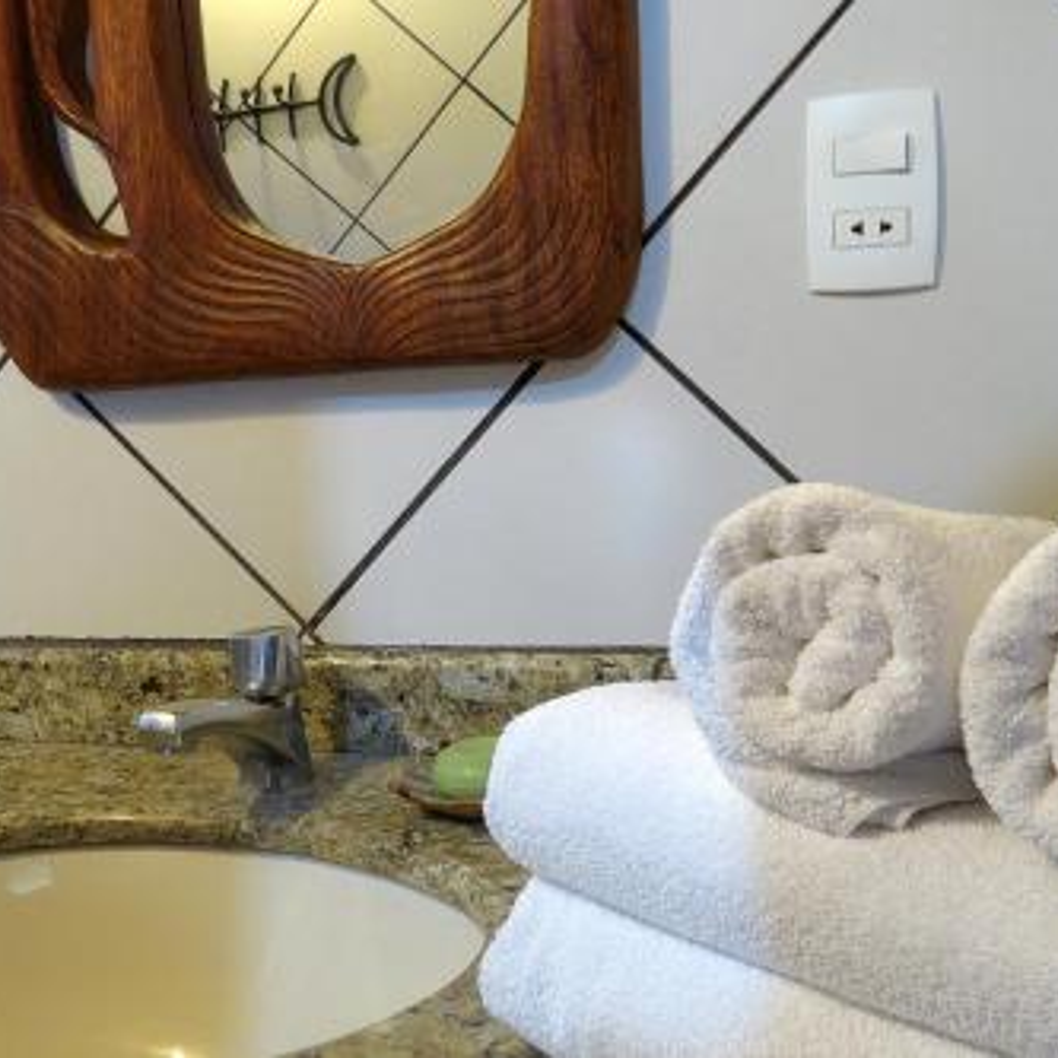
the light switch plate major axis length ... 10.8 cm.
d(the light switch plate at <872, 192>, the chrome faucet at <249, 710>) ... 46.0 cm.
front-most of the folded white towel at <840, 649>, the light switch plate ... The folded white towel.
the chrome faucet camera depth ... 98.0 cm.
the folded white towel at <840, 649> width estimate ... 13.1 cm.
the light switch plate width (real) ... 7.1 cm.
